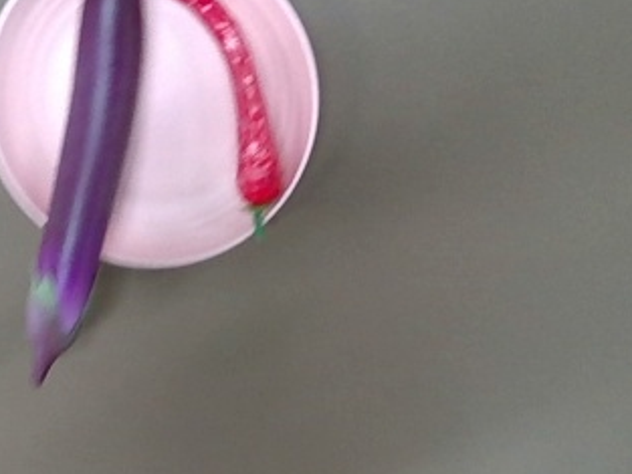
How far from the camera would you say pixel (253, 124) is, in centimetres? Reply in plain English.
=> Looking through the camera, pixel (253, 124) is about 46.8 centimetres away.
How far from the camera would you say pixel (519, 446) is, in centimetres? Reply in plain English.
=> Looking through the camera, pixel (519, 446) is about 58.7 centimetres away.
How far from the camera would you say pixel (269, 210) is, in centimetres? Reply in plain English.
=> Looking through the camera, pixel (269, 210) is about 48.6 centimetres away.
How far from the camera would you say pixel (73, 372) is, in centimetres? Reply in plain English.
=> Looking through the camera, pixel (73, 372) is about 52.5 centimetres away.
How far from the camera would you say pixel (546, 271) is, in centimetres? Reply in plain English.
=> Looking through the camera, pixel (546, 271) is about 54.6 centimetres away.
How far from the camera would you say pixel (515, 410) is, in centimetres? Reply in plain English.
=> Looking through the camera, pixel (515, 410) is about 57.7 centimetres away.
